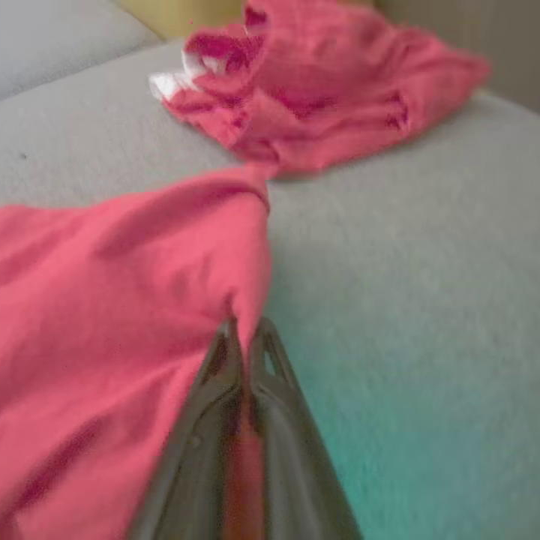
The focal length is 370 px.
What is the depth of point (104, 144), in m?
0.238
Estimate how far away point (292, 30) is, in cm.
19.1
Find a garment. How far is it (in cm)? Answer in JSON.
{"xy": [312, 85], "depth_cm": 19.1}
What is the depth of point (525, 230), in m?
0.150
